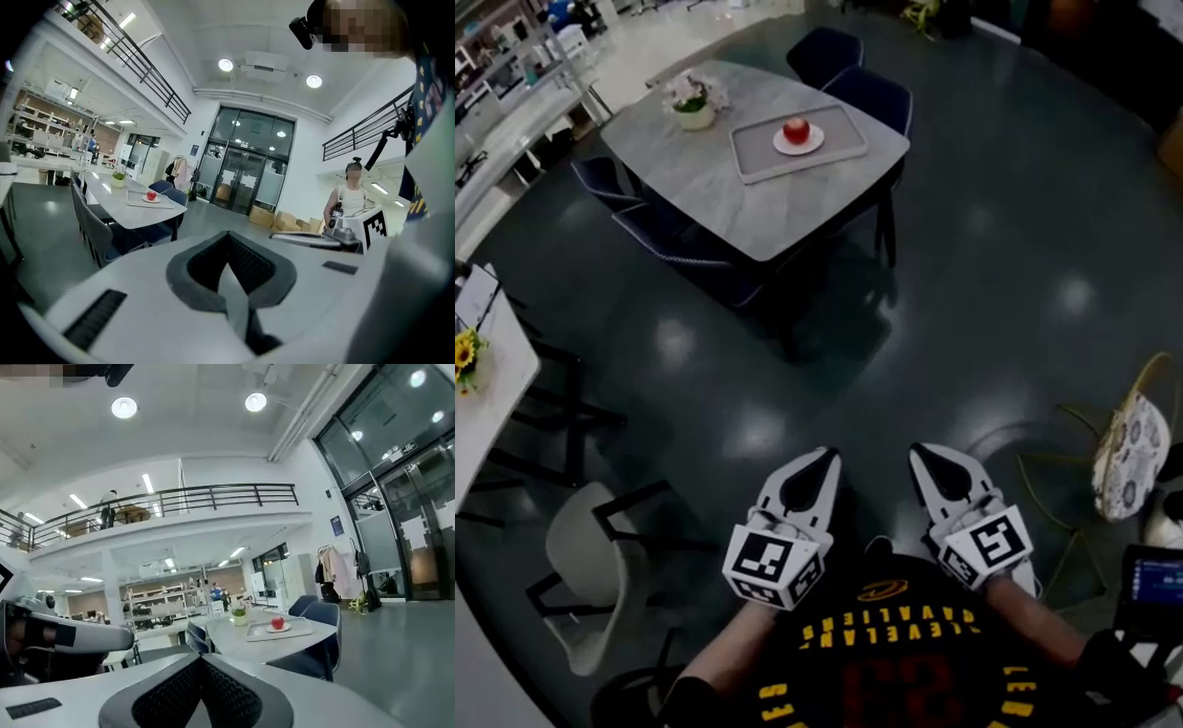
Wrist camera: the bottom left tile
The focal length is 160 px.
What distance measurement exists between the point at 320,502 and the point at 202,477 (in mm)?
3317

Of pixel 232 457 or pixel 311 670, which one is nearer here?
pixel 311 670

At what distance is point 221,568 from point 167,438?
17.813 ft

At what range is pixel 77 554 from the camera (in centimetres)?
275.0

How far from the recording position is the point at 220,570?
729.6cm

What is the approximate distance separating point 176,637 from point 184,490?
3.65 meters

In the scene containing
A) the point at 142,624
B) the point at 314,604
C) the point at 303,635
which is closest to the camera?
the point at 303,635

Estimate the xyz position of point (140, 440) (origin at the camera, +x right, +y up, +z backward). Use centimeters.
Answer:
(-216.8, 298.2, -366.4)

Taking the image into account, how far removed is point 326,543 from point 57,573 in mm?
8507

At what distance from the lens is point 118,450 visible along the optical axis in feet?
11.71

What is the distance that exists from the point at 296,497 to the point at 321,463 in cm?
132.7

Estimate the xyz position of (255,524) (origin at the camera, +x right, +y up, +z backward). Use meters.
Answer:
(0.695, 0.528, -4.068)

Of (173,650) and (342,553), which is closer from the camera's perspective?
(173,650)

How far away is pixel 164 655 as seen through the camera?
2.53m

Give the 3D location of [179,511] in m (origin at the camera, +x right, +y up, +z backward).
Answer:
(-1.192, 0.913, -3.978)

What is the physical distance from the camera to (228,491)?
14.579 feet

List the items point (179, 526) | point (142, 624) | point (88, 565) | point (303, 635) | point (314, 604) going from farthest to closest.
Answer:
point (142, 624)
point (88, 565)
point (179, 526)
point (314, 604)
point (303, 635)

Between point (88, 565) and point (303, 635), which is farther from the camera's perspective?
point (88, 565)

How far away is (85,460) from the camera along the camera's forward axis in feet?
10.76

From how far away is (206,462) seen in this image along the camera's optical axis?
474.6 cm

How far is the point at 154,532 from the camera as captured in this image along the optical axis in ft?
10.97

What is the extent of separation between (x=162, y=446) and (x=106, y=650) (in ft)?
17.03

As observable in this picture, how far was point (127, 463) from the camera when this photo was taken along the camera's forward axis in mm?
3927
